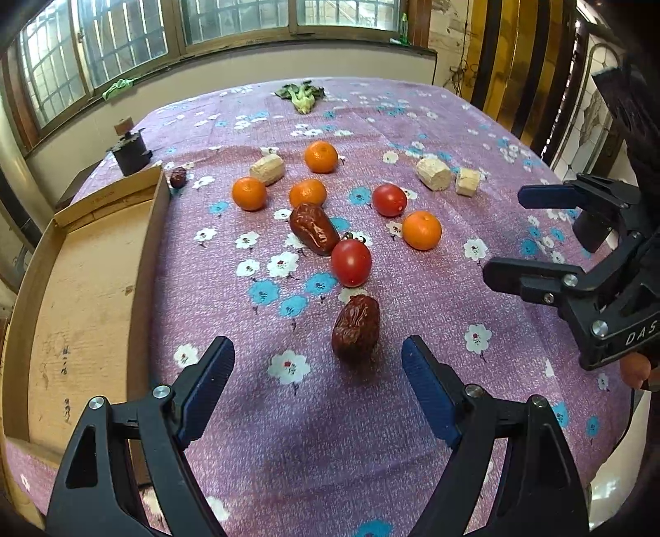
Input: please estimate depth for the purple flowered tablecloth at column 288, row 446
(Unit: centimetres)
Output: 11.9 cm
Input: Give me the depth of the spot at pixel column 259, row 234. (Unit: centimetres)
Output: 21.5 cm
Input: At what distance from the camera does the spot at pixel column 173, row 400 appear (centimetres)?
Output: 6.7 cm
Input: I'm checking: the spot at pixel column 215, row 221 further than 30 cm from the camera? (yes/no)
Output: No
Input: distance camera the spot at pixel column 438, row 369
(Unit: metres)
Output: 0.083 m
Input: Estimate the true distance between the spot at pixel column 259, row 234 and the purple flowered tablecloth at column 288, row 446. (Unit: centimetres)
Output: 16.7 cm
